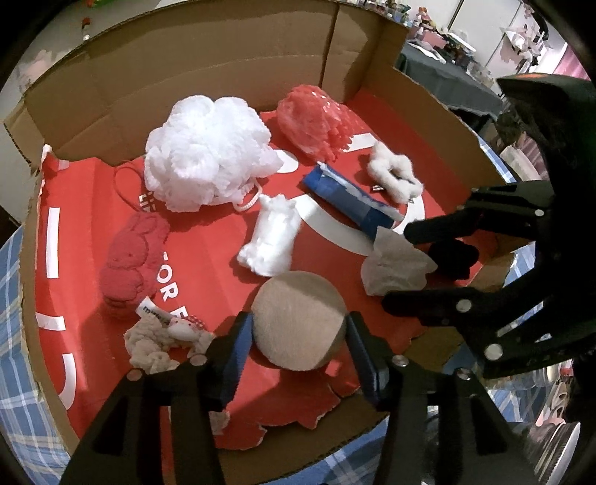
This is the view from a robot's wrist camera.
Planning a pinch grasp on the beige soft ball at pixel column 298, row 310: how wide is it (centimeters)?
4.7 cm.

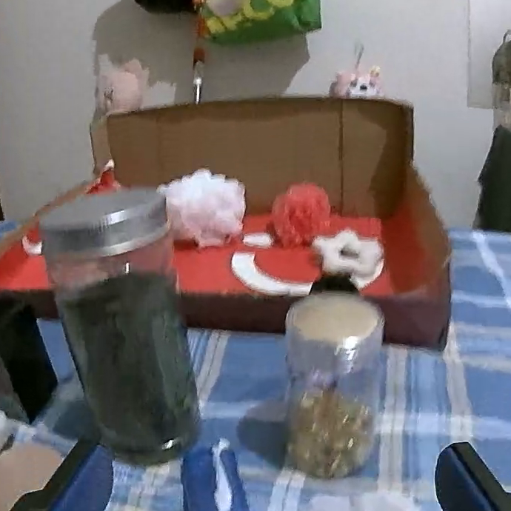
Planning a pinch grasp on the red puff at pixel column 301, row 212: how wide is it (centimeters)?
5.8 cm.

